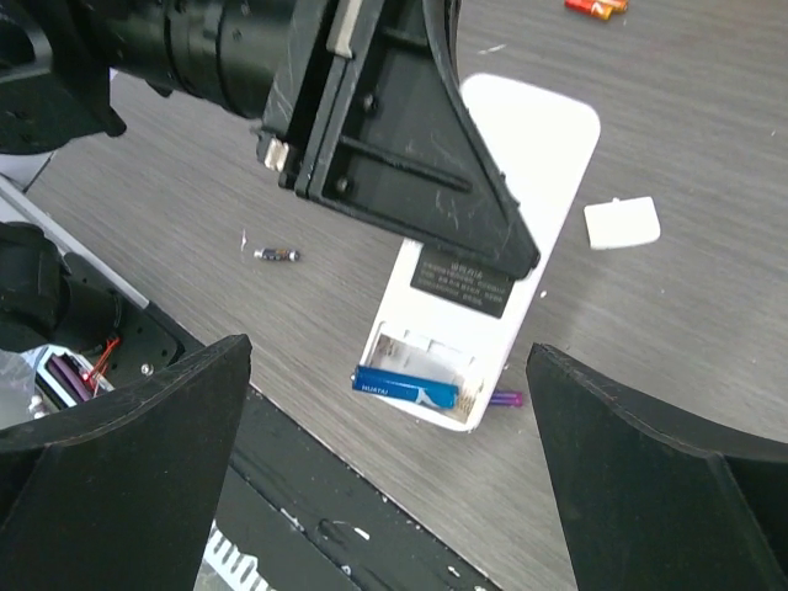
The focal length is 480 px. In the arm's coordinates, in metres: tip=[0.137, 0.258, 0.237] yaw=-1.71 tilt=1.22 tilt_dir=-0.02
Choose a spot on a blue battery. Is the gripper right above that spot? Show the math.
Blue battery: at (371, 381)
Where the gripper would land: (427, 377)
Error right in the image ≈ -0.020 m
Error up in the image ≈ -0.003 m
Image right, in the arm's axes = (cos(yaw), sin(yaw)) = (cos(-1.71), sin(-1.71)) = (-0.139, -0.990)
Image up, in the arm's axes = (-sin(yaw), cos(yaw)) = (0.990, -0.139)
Move = error right × image right + error up × image up = -0.020 × (-0.139, -0.990) + (-0.003) × (0.990, -0.139) = (0.000, 0.020) m
New position = tip + move = (0.137, 0.258) + (0.000, 0.020) = (0.137, 0.278) m
Length of the move = √(0.000² + 0.020²) = 0.02000 m
Lined up (within 0.02 m)? 0.02000 ≥ 0.02, so no
